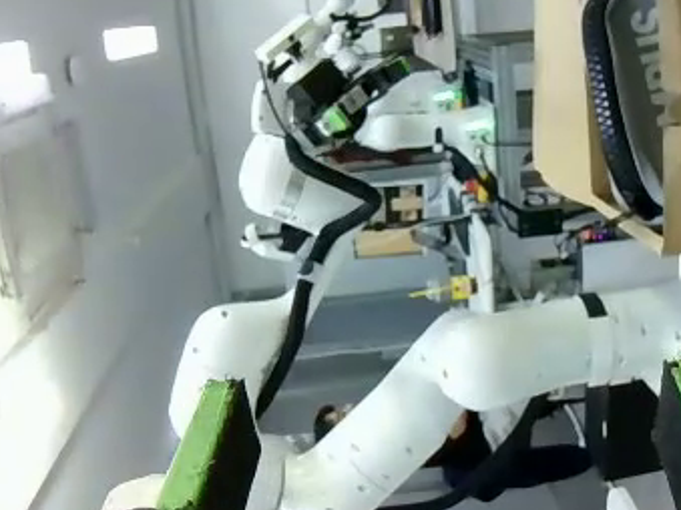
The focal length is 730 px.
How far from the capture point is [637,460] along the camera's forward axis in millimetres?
2262

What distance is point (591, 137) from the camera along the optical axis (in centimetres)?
68.9

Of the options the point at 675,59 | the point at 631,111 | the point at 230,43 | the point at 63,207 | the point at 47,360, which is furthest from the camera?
the point at 230,43

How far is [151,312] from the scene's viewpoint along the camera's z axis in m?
4.42

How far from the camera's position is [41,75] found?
311.9cm

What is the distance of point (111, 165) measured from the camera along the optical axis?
396.5 centimetres

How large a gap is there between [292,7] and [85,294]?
3.60 metres

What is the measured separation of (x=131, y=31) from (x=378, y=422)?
421.4 centimetres

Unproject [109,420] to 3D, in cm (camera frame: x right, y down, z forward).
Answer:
(-116.0, 83.3, 349.9)

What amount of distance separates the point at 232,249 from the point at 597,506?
373.0 cm

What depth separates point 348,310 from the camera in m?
5.64

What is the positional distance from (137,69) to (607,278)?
132.32 inches

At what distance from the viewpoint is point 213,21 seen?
605.2cm

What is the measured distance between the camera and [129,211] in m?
4.20

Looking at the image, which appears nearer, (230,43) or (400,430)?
(400,430)

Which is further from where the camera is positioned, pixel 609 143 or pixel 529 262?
pixel 529 262

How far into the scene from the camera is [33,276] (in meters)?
2.92

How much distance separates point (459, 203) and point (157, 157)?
2.66 metres

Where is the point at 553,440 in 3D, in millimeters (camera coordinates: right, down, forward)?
(910, 819, 3031)

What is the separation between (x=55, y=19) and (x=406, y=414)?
10.323ft

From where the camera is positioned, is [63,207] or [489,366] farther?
[63,207]

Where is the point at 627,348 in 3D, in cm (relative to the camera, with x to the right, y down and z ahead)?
(34.2, 11.6, 83.1)

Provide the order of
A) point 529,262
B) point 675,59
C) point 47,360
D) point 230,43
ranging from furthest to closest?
1. point 230,43
2. point 47,360
3. point 529,262
4. point 675,59
